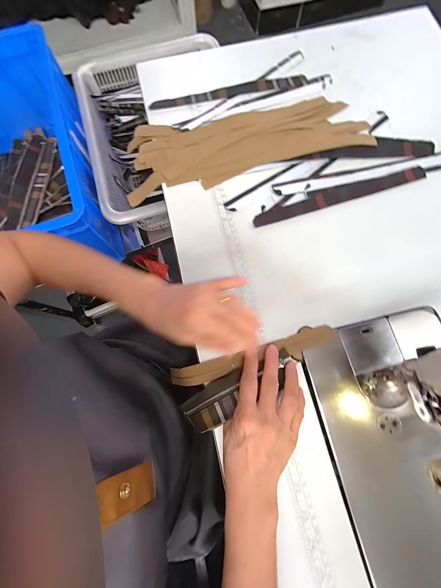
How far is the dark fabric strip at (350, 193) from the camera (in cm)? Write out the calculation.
Opposite edges: (253, 219), (423, 170)
Physical span ≈ 25.6 cm
Span in pixels = √((423 - 253)² + (219 - 170)²) = 177 px
Focal length ≈ 230 px
Depth = focal length · physical span / span in pixels = 230 · 25.6 / 177 = 33.3 cm
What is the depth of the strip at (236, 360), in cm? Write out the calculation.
Opposite edges: (172, 383), (336, 333)
Physical span ≈ 21.4 cm
Span in pixels = √((336 - 172)² + (383 - 333)²) = 171 px
Depth = focal length · physical span / span in pixels = 230 · 21.4 / 171 = 28.8 cm
